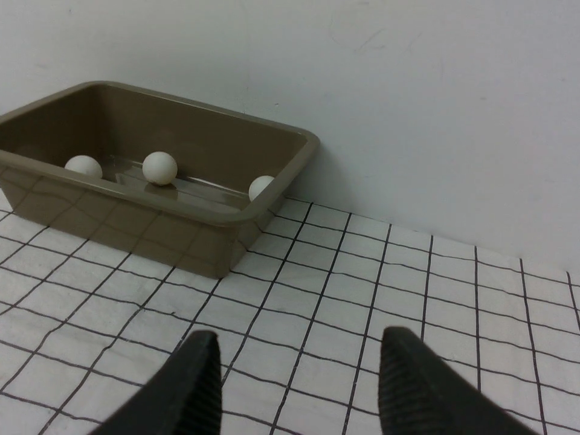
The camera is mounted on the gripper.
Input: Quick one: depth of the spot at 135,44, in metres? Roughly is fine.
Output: 0.65 metres
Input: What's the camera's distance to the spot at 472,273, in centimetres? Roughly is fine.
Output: 58 centimetres
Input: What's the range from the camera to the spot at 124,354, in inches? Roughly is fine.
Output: 17 inches
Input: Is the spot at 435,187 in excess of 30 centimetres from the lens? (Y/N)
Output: Y
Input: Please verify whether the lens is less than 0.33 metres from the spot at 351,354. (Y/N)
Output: N
